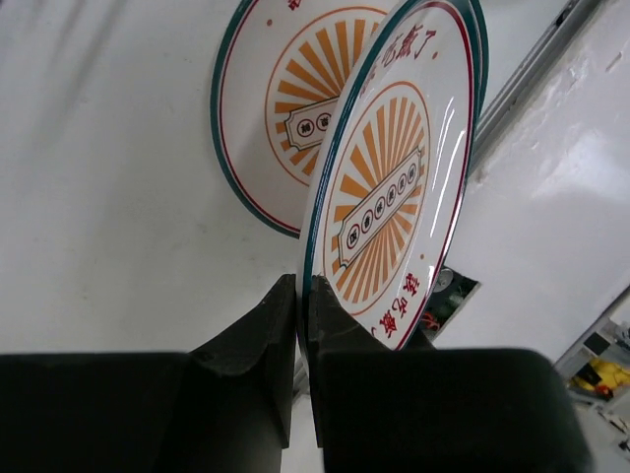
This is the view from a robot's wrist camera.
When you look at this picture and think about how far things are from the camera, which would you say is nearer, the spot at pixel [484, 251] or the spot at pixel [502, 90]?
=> spot at pixel [502, 90]
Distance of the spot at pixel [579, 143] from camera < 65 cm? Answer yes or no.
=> yes
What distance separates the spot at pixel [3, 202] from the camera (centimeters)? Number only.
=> 22.0
